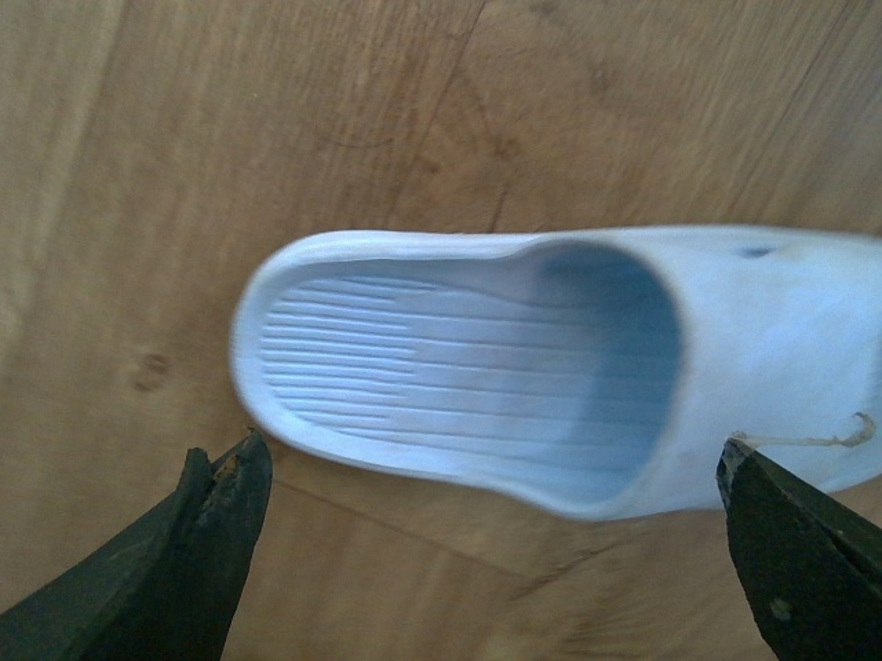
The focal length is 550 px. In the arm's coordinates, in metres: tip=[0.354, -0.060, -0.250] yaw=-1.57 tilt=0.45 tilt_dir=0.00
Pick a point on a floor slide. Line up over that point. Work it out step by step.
Floor slide: pixel (469, 364)
Spot straight below the gripper: (461, 378)
Gap right in the picture ≈ 0.002 m
Gap up in the picture ≈ 0.005 m
Picture right, in the arm's axes = (cos(yaw), sin(yaw)) = (cos(-1.57), sin(-1.57)) = (0.001, -1.000)
Picture up, in the arm's axes = (-sin(yaw), cos(yaw)) = (1.000, 0.001)
Move = gap right * picture right + gap up * picture up = 0.002 * (0.001, -1.000) + 0.005 * (1.000, 0.001) = (0.005, -0.002) m
New position = tip + move = (0.354, -0.060) + (0.005, -0.002) = (0.359, -0.062) m
Distance to move = sqrt(0.005^2 + (-0.002)^2) = 0.005 m
Lined up to begin with (within 0.02 m)? 0.005 < 0.02, so yes
